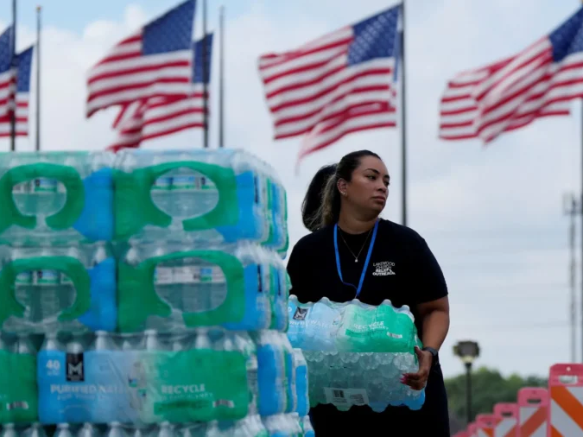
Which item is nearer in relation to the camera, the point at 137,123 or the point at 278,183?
the point at 278,183

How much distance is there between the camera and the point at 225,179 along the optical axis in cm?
669

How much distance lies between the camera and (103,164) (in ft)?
22.0

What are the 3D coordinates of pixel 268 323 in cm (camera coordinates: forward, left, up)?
(679, 11, -48)

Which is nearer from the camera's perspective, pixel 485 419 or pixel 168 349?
pixel 168 349

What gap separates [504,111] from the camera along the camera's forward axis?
28.8 m

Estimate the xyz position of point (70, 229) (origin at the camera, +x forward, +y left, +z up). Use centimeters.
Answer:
(663, 98, -5)

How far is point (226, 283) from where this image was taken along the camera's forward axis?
21.6 feet

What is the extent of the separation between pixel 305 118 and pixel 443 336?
2048 centimetres

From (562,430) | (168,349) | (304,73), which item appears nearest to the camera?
(168,349)

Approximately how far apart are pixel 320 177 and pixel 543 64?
70.5 ft

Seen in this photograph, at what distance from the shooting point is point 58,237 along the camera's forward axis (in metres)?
6.68

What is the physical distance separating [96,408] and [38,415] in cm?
30

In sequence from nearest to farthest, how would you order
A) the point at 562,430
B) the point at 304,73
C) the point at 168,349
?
the point at 168,349
the point at 562,430
the point at 304,73

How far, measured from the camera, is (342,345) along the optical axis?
7489mm

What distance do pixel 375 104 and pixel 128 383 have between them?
893 inches

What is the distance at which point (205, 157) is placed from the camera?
674 centimetres

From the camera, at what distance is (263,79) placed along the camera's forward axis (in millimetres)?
28233

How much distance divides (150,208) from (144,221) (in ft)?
0.21

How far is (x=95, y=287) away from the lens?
6.58 meters

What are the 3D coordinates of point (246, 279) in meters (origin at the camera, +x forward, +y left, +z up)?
(6.62, 0.20, -0.27)

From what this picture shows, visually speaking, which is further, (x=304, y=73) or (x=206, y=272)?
(x=304, y=73)

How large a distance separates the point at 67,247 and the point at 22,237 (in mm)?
220
